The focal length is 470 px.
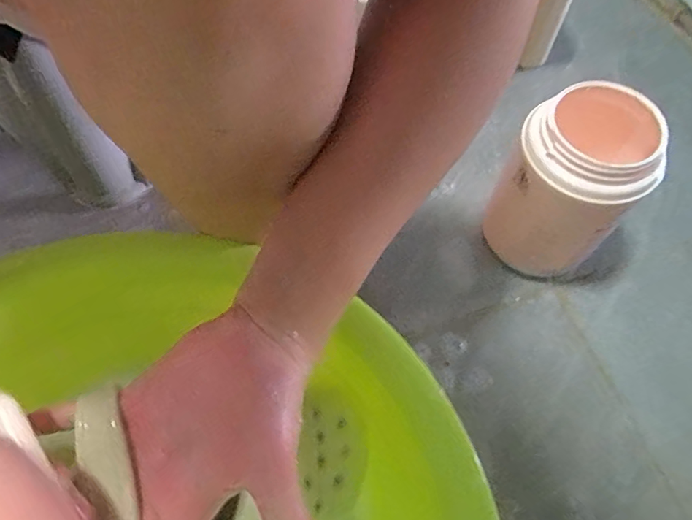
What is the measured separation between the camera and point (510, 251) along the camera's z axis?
517 mm

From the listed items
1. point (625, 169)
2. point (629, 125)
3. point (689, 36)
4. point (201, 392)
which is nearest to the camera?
point (201, 392)

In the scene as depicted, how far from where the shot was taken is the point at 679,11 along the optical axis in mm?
662

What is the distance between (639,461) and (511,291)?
0.201m

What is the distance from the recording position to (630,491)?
1.419ft

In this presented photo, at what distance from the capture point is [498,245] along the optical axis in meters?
0.531

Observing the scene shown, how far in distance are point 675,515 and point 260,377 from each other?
427mm

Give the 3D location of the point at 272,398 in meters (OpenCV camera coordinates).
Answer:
(-0.034, 0.065, 0.219)

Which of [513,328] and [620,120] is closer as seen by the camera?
[620,120]

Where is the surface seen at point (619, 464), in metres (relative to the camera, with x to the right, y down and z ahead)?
(0.259, 0.193, 0.444)

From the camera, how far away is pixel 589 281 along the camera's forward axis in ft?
1.717

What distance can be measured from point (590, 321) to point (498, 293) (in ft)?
0.332

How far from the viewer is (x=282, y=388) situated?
8.68 inches

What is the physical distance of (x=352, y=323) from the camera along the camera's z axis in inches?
13.23

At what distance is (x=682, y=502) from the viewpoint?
42.8cm

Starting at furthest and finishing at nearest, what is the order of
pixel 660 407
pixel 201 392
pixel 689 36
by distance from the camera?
1. pixel 689 36
2. pixel 660 407
3. pixel 201 392

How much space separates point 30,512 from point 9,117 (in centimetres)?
50.1

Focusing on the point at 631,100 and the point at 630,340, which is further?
the point at 630,340

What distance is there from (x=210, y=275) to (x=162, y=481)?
0.150 m

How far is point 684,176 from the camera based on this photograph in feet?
2.598

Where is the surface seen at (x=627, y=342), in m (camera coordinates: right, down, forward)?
(0.302, 0.089, 0.502)

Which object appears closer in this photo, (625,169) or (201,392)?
(201,392)

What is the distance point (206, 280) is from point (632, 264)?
1.469 ft
